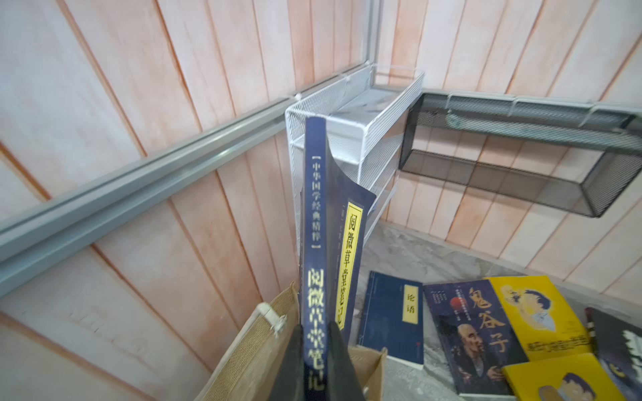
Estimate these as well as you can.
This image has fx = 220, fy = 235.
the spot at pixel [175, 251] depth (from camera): 284 mm
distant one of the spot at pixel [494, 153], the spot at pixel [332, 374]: the spot at pixel [494, 153]
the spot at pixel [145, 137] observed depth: 227 mm
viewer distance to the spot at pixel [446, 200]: 623 mm
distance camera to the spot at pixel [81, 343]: 220 mm
